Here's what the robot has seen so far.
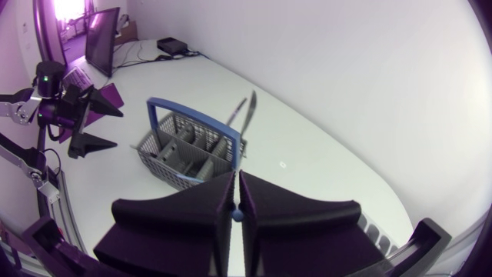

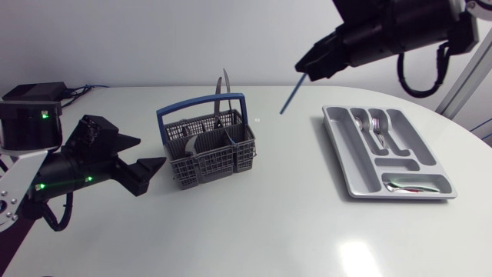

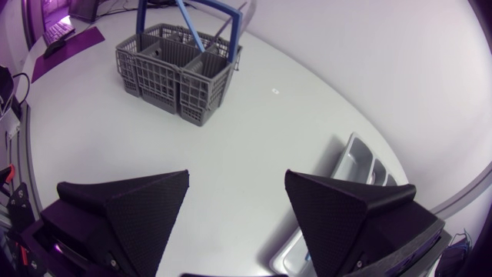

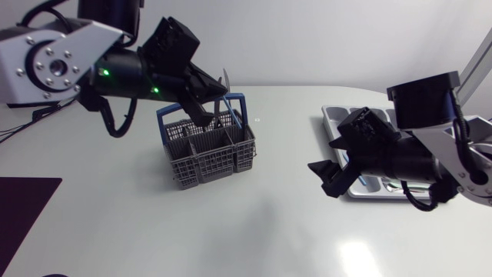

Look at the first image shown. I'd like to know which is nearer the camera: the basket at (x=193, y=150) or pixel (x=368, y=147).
The basket at (x=193, y=150).
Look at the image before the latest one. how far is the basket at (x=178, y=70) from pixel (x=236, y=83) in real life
Roughly 8.9 in.
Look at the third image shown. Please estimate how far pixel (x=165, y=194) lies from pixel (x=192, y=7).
Roughly 41.9 in.
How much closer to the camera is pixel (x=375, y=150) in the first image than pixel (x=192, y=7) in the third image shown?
11.5 in.
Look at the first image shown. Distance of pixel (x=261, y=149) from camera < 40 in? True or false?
True.
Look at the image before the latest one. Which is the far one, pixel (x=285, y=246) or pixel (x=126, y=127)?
Pixel (x=126, y=127).
